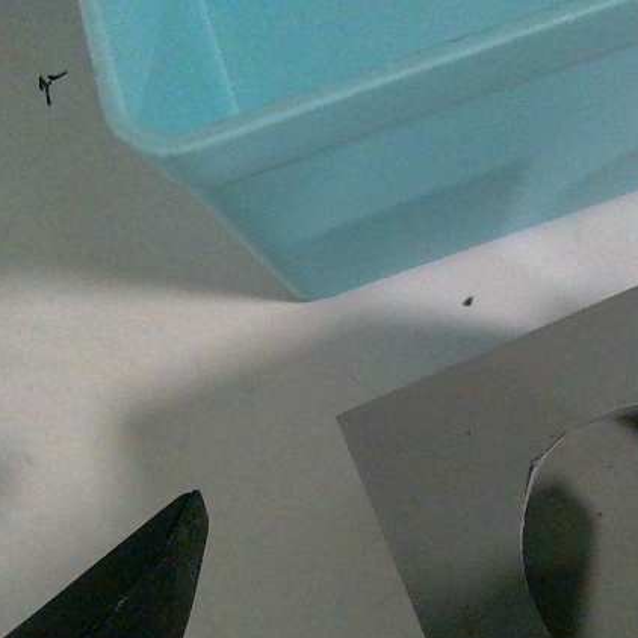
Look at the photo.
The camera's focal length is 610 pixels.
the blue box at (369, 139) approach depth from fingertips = 0.048 m
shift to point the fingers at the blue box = left: 0.012 m, up: 0.050 m
